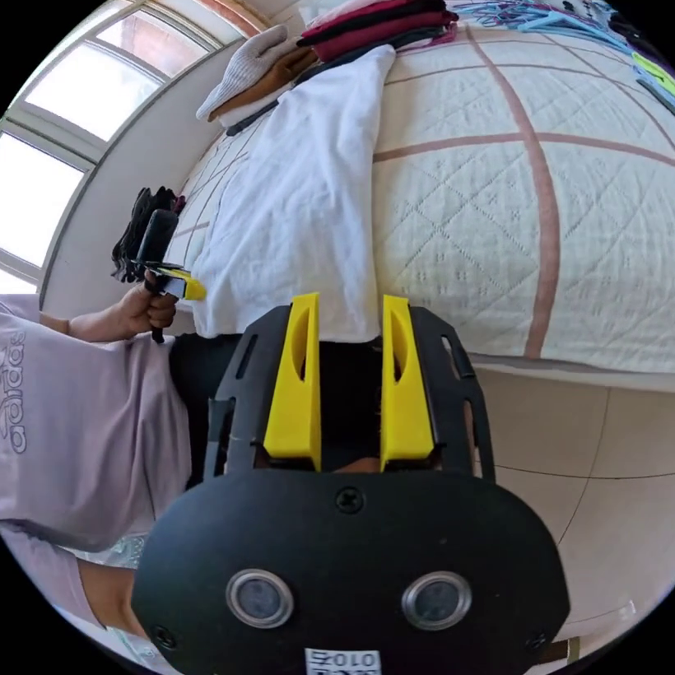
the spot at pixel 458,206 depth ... 127 mm
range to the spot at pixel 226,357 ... 295 mm
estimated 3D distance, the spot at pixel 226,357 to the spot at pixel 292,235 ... 191 mm
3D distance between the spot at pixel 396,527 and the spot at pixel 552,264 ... 154 mm
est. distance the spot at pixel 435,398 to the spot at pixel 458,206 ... 132 mm
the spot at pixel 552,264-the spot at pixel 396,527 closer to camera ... the spot at pixel 396,527
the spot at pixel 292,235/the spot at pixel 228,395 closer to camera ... the spot at pixel 228,395
